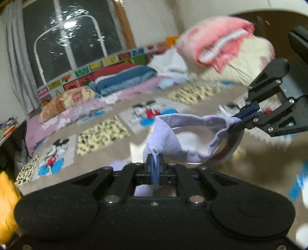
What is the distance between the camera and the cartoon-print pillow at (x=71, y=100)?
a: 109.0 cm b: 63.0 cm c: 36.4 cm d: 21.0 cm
a
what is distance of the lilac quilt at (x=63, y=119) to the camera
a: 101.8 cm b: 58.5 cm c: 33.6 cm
a
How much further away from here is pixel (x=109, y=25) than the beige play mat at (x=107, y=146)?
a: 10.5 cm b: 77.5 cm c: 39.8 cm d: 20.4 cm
b
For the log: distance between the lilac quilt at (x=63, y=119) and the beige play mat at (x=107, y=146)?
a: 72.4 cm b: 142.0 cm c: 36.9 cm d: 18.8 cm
a
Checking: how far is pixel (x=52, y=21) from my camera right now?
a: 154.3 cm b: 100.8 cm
b
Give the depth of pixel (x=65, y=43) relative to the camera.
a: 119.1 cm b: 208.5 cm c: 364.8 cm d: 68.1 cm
a
